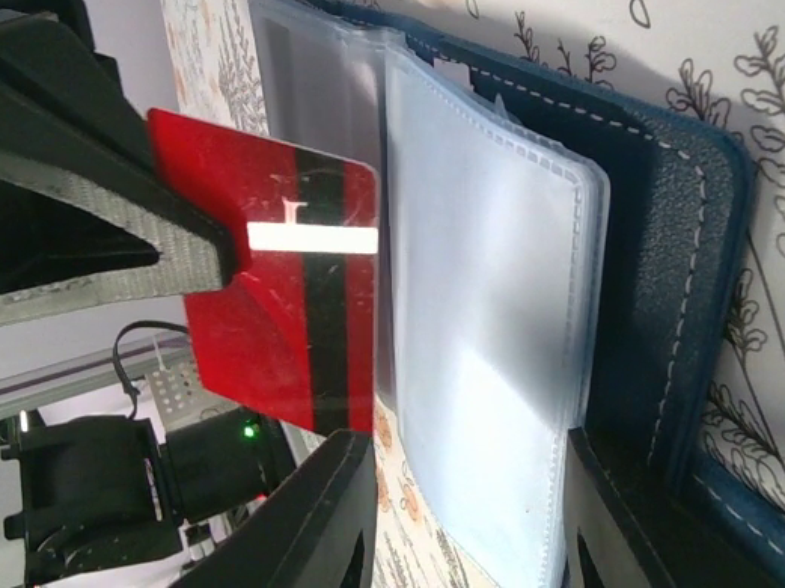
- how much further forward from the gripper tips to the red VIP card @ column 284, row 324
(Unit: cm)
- 5.6 cm.
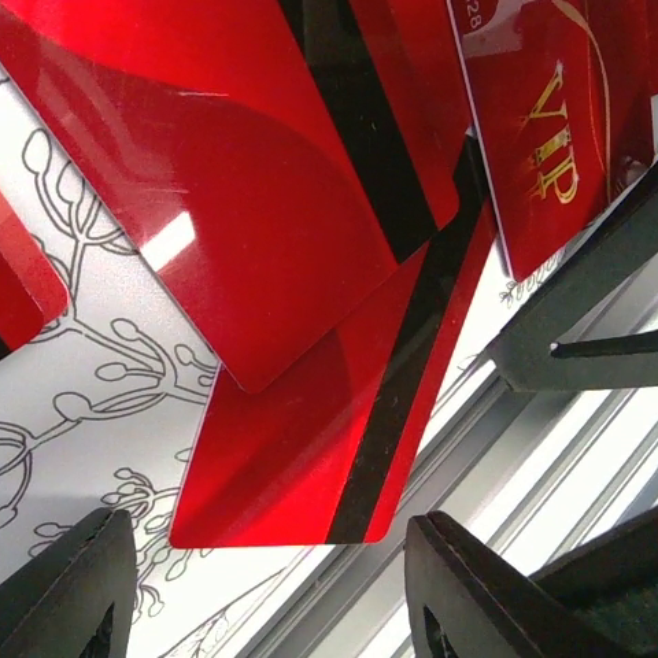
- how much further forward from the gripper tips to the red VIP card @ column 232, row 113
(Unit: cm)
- 1.8 cm.
